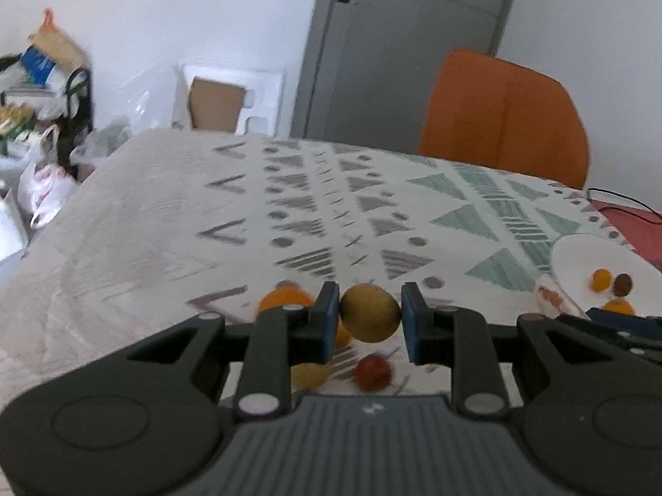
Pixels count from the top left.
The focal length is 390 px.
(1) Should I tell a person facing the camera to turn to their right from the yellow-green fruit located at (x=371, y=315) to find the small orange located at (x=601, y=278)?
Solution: No
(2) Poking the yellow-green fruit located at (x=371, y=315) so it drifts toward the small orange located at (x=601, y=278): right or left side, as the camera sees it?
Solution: Left
